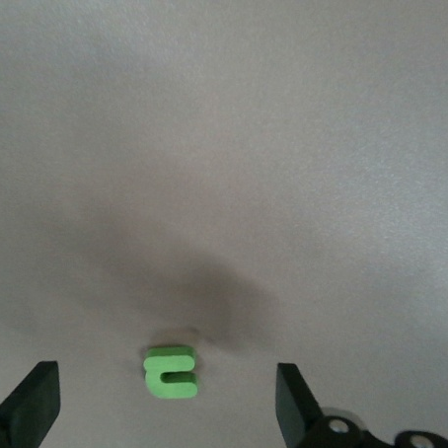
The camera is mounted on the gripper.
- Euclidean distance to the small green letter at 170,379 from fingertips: 0.8 inches
